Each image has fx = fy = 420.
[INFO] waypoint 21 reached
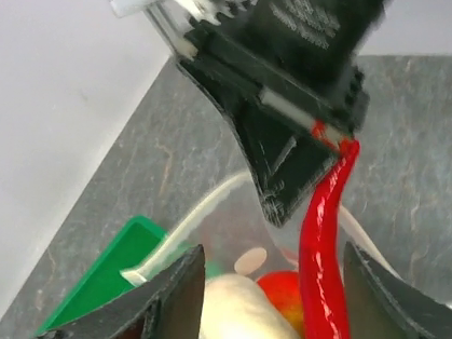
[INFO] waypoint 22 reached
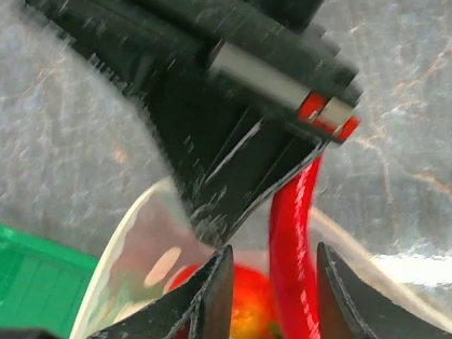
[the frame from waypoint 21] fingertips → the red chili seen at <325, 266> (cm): 9.3
